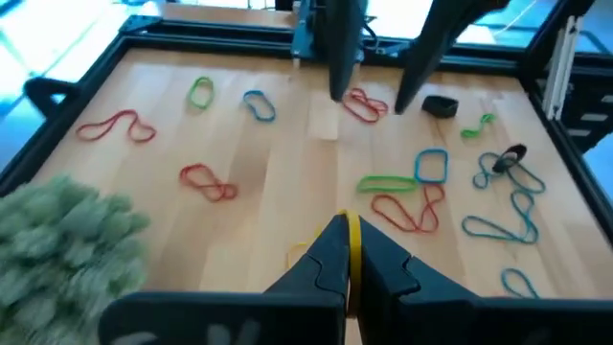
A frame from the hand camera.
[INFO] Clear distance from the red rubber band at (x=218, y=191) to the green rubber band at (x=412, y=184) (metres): 0.150
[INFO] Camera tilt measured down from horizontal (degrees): 53
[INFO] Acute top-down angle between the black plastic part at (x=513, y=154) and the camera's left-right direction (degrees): 38
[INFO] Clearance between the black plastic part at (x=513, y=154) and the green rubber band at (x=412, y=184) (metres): 0.112
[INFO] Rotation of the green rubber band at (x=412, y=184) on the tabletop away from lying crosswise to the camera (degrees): 1
